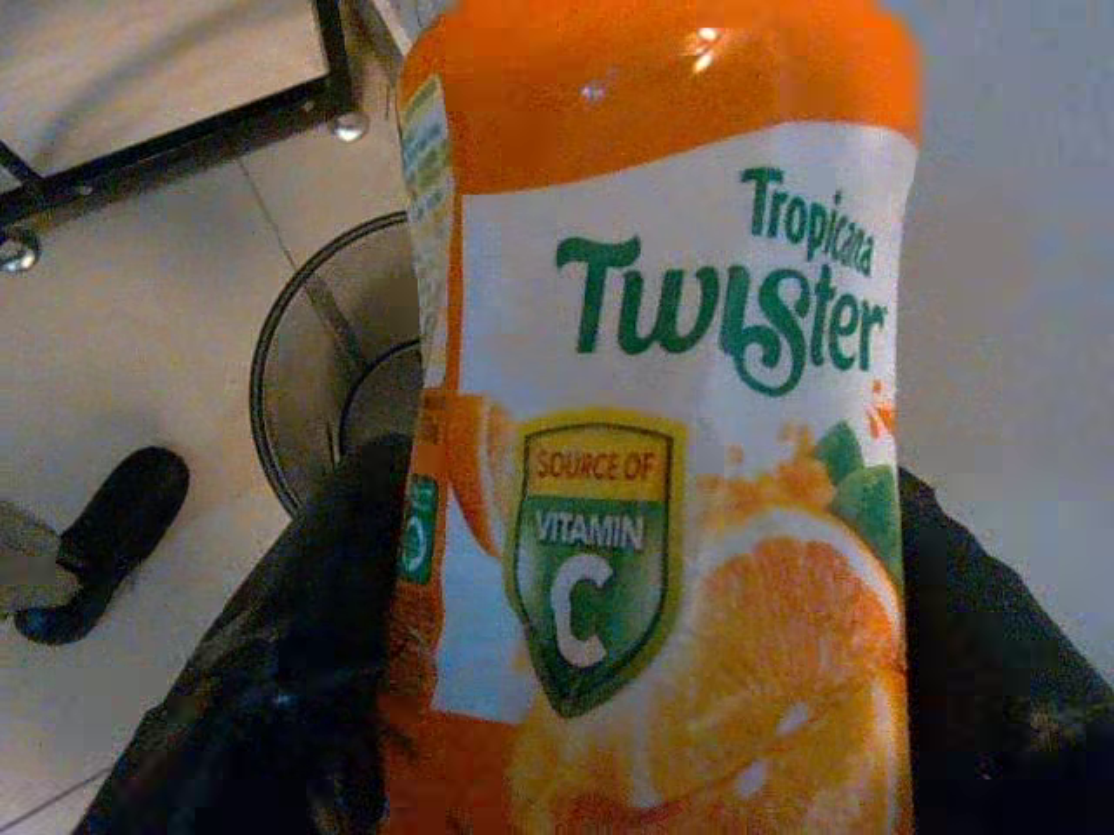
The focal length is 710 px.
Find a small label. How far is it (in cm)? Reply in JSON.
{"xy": [594, 583], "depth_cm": 5.9}
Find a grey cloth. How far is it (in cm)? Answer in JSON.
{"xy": [32, 578], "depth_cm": 57.3}
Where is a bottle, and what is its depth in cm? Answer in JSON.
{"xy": [648, 616], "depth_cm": 5.8}
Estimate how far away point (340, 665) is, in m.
0.061
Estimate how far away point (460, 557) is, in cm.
6.3
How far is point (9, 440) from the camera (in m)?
0.621
